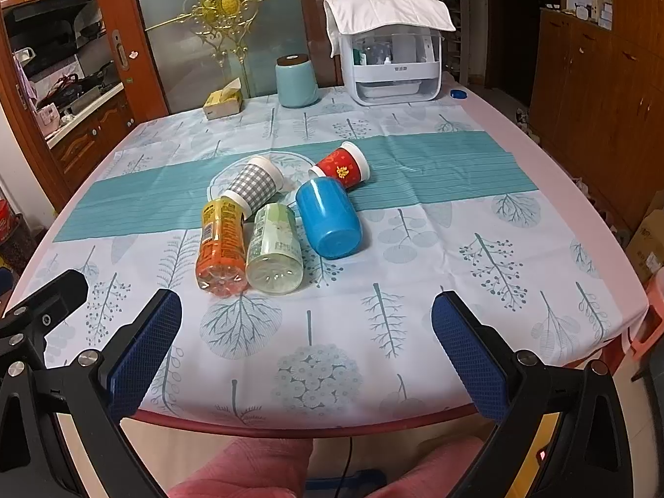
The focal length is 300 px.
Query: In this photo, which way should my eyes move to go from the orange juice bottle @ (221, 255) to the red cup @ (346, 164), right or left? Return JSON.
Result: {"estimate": "right"}
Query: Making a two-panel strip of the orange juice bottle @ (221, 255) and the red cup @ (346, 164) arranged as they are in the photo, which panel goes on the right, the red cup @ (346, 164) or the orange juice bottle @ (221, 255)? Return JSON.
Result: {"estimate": "the red cup"}
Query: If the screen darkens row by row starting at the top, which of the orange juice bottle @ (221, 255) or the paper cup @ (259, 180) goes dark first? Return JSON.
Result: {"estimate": "the paper cup"}
